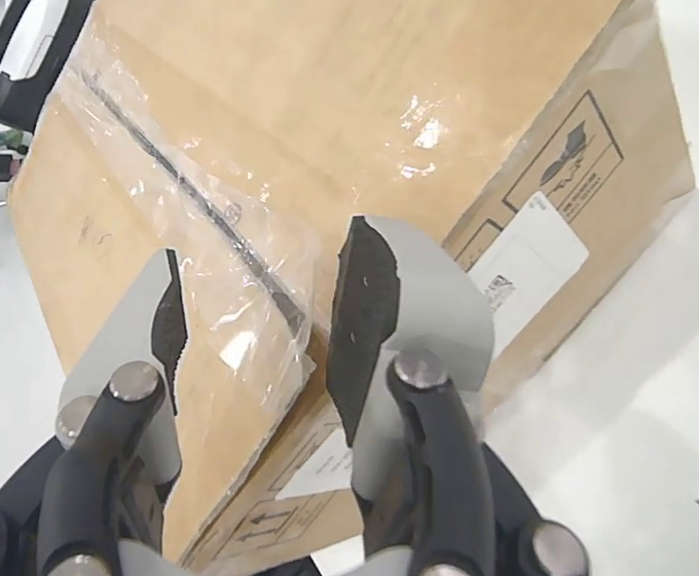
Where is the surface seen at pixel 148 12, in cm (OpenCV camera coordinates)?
(-10.2, -14.0, 22.9)

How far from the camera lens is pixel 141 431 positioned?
0.076 m

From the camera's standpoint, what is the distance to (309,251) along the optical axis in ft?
0.488

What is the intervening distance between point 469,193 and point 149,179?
14.6 centimetres

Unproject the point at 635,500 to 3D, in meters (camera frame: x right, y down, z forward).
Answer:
(0.125, 0.094, 0.236)

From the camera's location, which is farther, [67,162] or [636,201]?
[67,162]

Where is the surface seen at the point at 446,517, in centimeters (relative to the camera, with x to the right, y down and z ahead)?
(1.2, 3.1, 7.0)

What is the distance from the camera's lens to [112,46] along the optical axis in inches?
9.75

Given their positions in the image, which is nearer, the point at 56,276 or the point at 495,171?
the point at 495,171

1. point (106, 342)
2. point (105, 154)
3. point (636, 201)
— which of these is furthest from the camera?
point (105, 154)

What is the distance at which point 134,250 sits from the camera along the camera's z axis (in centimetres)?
20.5

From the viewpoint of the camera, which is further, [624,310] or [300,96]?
[624,310]

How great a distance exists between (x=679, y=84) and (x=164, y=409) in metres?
0.276

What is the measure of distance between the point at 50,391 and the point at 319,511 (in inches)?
74.67

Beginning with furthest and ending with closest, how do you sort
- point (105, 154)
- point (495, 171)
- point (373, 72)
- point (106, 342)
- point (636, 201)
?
point (105, 154) > point (636, 201) > point (373, 72) > point (495, 171) > point (106, 342)

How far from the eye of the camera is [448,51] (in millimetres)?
129

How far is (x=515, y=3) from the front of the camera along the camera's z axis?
12.0cm

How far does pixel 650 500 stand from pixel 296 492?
0.160 metres

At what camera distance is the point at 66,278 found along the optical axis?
242mm

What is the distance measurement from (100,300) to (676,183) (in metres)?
0.251

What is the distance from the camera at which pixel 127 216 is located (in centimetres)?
21.2

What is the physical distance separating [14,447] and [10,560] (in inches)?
88.94

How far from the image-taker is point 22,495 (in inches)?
2.75
